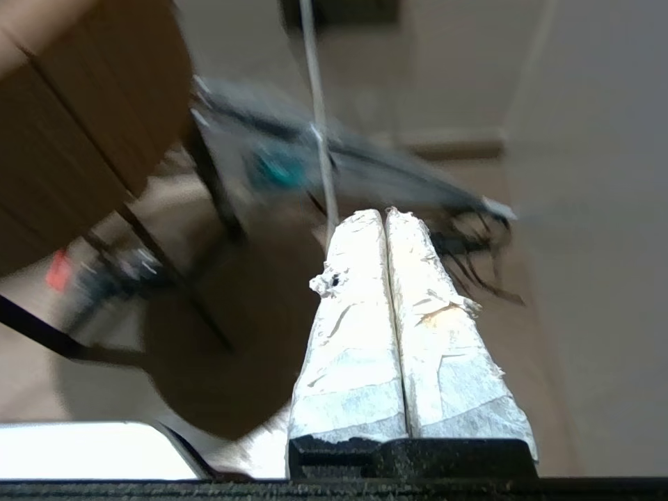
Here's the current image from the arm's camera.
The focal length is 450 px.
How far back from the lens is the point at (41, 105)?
~28.5cm

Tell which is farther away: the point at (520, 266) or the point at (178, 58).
the point at (520, 266)

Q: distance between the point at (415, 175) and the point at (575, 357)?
~39.4cm

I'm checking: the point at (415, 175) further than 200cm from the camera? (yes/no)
no

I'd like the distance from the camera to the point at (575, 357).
~57.7cm

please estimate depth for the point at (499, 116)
~78.7cm

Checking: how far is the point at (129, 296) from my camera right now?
~85.6cm

